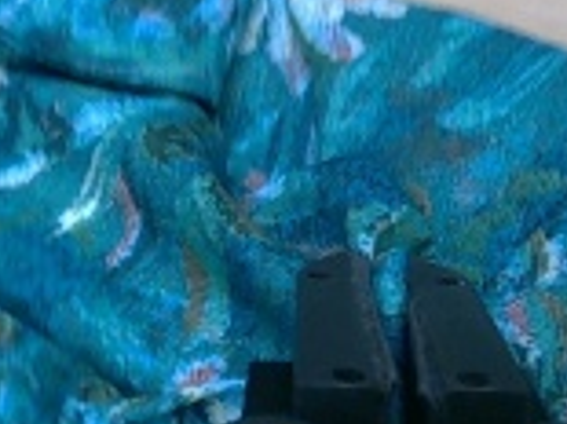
(1) Please tell me the depth of the spot at (429, 341) as seen from the camera. Use a full sentence.
Solution: The estimated depth of the spot at (429, 341) from the camera is 8.4 cm.
(2) Camera-to-spot at (221, 352) range? Use a full sentence.
Solution: Measured from the camera, the spot at (221, 352) is 12.5 cm away.
(3) As seen in the photo, which lies farther from the camera: the spot at (557, 16) or the spot at (360, 338)? Use a full sentence.
Solution: Between the spot at (557, 16) and the spot at (360, 338), the more distant from the lens is the spot at (557, 16).
